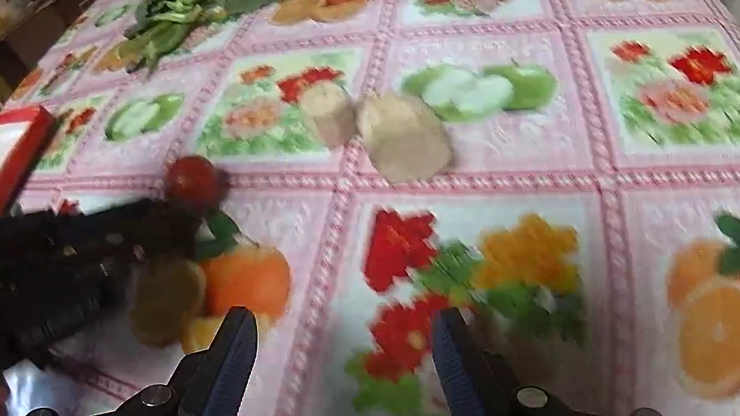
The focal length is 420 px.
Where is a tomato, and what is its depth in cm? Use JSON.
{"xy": [195, 178], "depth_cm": 19.8}
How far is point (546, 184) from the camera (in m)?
0.164
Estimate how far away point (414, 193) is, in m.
0.184
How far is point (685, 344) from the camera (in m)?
0.105
